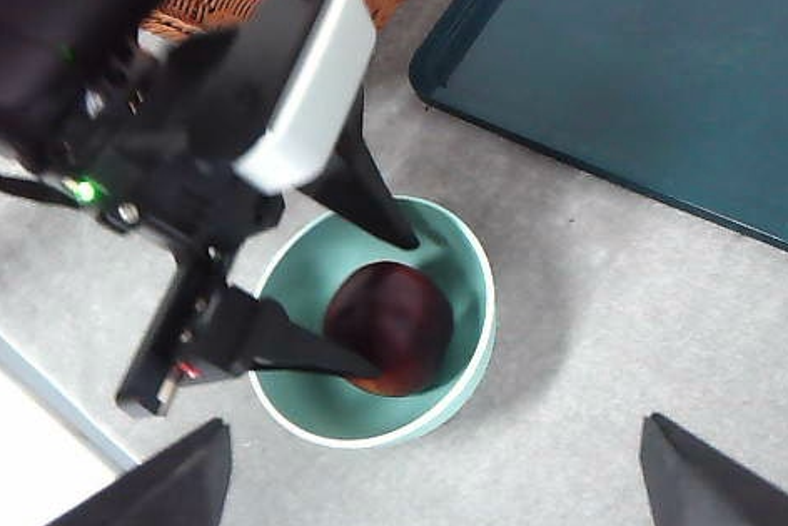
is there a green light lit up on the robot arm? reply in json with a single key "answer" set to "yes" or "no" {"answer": "yes"}
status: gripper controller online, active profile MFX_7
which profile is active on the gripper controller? the active profile is MFX_7.
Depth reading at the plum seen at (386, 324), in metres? 0.324
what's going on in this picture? a black robot gripper is reaching into a light green bowl with a dark red, round fruit-like object in it, on a grey surface near a dark teal tray.
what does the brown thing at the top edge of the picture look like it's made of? it looks like woven wicker.
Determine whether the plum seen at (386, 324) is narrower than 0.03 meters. no
